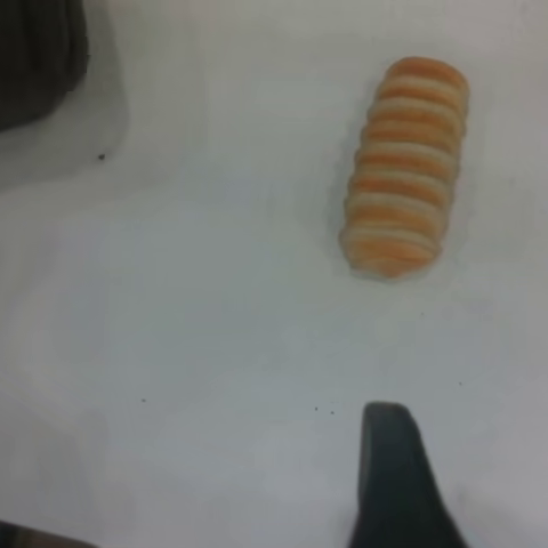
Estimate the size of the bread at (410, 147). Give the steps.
Physical span ≈ 14.0 cm
Endpoints: (383, 275), (429, 59)
Span in the image = √((429 - 383)² + (275 - 59)²) = 221 px
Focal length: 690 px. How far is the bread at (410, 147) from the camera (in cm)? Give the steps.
Distance from the camera = focal length · physical span / span in the image = 690 · 14.0 / 221 = 43.7 cm
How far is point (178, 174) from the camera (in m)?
0.47
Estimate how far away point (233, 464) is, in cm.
40.9
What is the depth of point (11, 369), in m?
0.44
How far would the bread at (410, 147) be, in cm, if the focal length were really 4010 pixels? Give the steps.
Distance from the camera = focal length · physical span / span in the image = 4010 · 14.0 / 221 = 254.0 cm
